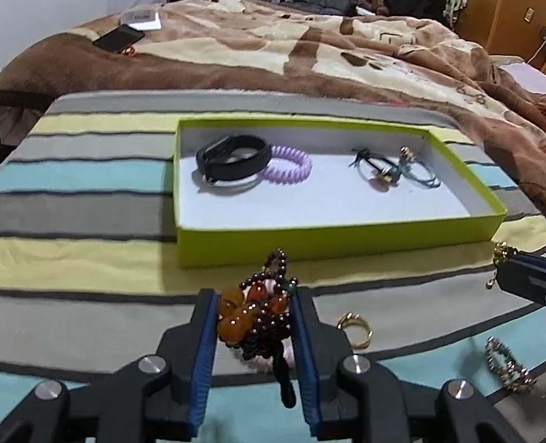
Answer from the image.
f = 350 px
The estimated depth of the surface at 485,125 from the camera is 708 mm.
The surface at 287,184 sits 296 mm from the camera.
Measured from the camera, the surface at 402,359 is 184 mm away.
